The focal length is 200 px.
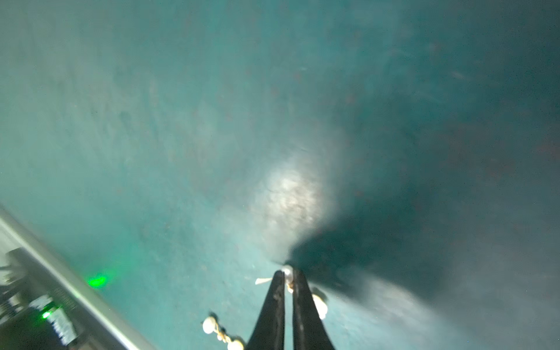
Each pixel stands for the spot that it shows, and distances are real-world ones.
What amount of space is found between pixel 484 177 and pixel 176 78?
0.136m

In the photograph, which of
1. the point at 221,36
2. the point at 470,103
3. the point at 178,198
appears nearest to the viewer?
the point at 470,103

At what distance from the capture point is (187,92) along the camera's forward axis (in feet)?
0.329

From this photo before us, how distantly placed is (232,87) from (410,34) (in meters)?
0.071

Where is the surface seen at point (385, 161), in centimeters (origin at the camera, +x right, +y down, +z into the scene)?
(3.9, -0.4, 7.6)

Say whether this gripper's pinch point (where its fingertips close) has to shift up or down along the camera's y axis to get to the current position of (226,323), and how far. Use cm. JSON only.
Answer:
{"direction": "down", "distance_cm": 4.4}

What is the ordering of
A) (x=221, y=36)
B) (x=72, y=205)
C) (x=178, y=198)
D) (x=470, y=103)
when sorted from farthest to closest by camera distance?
(x=72, y=205)
(x=178, y=198)
(x=221, y=36)
(x=470, y=103)

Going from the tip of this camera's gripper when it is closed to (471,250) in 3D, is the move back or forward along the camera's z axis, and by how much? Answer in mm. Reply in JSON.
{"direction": "back", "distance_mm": 23}

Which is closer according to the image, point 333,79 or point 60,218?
point 333,79

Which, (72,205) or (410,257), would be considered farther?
(72,205)

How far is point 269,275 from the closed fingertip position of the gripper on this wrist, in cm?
1.6

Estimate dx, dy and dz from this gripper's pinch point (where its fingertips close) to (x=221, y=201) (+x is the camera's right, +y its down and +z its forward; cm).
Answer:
(-3.4, -3.5, 1.3)

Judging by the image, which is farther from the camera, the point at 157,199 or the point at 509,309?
the point at 157,199

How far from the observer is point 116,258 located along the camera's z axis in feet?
0.536

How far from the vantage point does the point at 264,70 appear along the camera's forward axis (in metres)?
0.084

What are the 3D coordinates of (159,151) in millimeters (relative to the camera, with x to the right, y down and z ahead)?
(-73, -12, 117)

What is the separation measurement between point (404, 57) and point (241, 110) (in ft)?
0.217

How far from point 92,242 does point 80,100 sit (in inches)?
4.48

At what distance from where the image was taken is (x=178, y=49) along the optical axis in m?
0.096

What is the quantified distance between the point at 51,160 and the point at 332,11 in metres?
0.237

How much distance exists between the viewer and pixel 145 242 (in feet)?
0.470

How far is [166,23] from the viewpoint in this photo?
3.77 inches

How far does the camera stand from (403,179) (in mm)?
75

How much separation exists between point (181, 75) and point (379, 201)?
0.357 ft

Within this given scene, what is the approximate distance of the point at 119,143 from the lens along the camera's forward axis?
0.421 feet

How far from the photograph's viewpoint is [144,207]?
0.134m

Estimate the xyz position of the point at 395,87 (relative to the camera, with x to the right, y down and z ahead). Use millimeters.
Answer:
(40, -28, 69)
